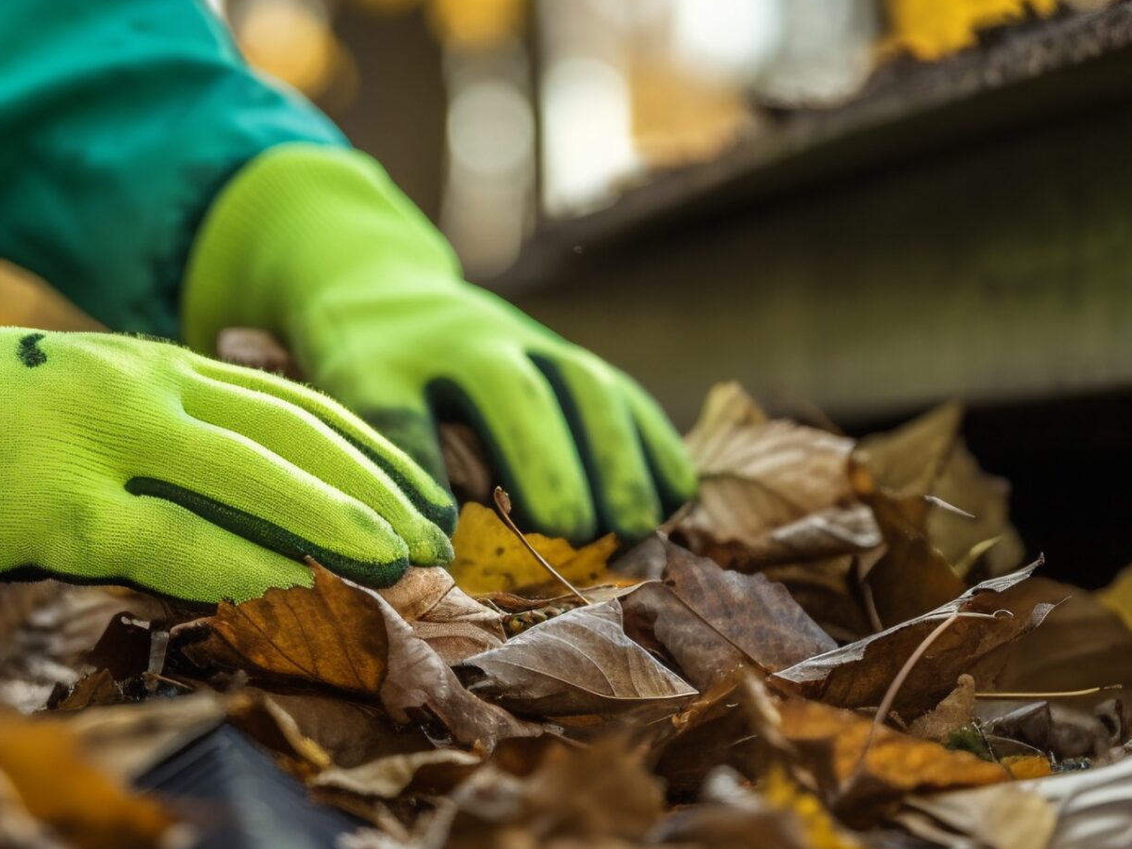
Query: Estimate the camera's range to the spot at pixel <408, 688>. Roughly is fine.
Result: Roughly 50cm
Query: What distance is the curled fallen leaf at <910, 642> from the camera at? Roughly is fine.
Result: Roughly 53cm
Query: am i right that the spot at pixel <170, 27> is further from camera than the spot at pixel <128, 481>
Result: Yes
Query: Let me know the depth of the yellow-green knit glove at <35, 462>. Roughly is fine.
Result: Roughly 59cm
